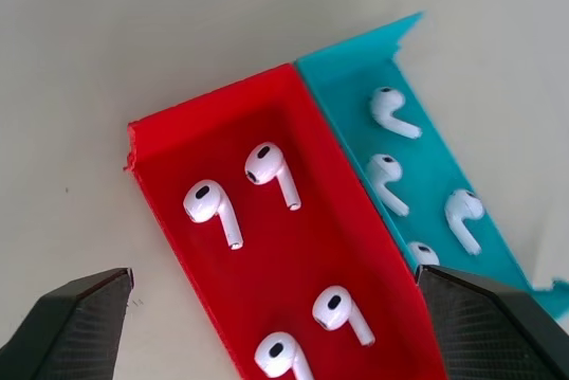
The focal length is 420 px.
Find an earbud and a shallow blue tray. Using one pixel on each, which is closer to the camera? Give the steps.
Earbud: pixel (265, 162), depth ≈ 21.4 cm
Shallow blue tray: pixel (362, 61), depth ≈ 25.2 cm
Compare the depths: 21.4 < 25.2
Answer: earbud
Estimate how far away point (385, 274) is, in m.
0.220
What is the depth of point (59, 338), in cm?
6.6
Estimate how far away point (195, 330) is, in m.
0.214
